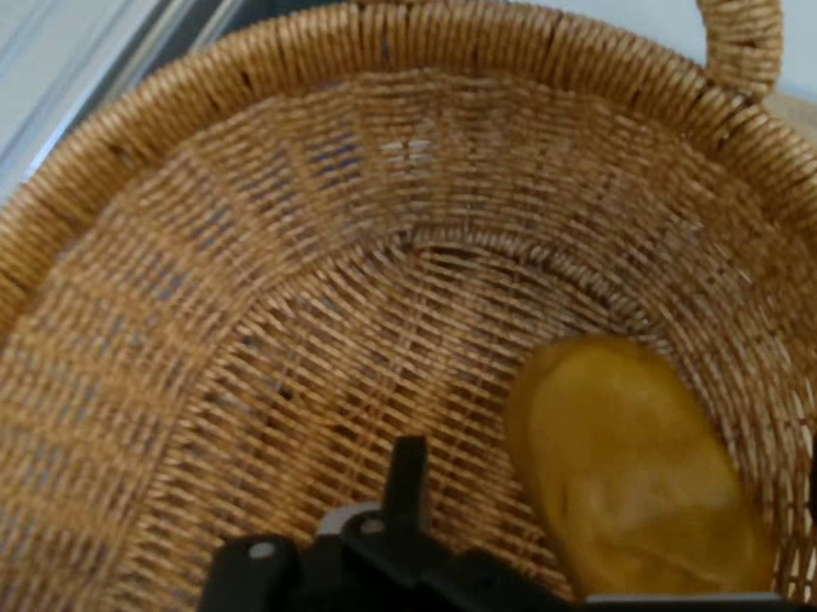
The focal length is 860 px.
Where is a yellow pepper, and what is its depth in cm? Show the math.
Position in the image: (632, 467)
Endpoints: (543, 526), (719, 438)
Size in pixels = sqrt((719 - 543)^2 + (526 - 438)^2) = 197 px
Real size ≈ 5.2 cm
Depth = focal length * real size / size in pixels = 860 * 5.2 / 197 = 22.7 cm
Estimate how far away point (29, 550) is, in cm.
26.2
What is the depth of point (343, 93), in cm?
25.8
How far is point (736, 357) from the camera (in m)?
0.256
